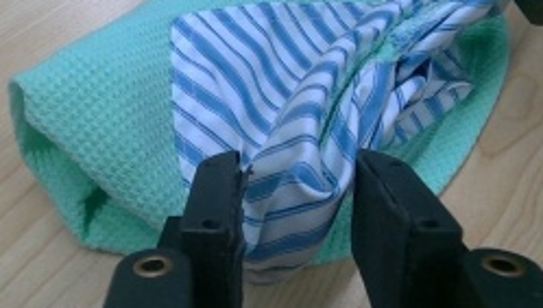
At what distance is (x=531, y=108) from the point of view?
0.176m

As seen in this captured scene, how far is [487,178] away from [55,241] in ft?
0.460

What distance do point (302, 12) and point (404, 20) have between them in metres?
0.046

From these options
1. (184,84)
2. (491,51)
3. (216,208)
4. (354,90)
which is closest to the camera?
(216,208)

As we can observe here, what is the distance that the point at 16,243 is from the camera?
14.2 cm

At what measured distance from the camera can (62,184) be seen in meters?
0.142

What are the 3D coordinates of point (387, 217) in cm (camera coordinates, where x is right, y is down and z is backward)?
(2.0, 1.1, -8.1)

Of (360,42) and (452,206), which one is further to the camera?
(452,206)

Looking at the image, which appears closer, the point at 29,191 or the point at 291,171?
the point at 291,171

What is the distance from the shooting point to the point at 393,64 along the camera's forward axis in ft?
0.405

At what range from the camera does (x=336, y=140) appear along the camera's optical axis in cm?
10.7

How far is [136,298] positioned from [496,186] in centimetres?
13.2

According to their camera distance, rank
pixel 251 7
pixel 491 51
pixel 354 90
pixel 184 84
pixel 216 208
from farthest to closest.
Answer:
pixel 491 51 → pixel 251 7 → pixel 184 84 → pixel 354 90 → pixel 216 208

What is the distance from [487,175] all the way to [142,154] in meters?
0.111

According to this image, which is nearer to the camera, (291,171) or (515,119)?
(291,171)

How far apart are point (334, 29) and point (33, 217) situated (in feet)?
0.399

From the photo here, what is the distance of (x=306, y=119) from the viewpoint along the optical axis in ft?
0.329

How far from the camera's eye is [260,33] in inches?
6.29

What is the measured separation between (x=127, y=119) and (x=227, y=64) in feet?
0.122

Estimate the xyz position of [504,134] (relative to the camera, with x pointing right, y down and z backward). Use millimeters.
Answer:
(82, -7, -170)

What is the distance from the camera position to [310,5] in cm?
17.5

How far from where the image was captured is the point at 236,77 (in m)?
0.149

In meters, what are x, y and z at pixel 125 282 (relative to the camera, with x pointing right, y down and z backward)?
(-0.021, 0.018, -0.066)
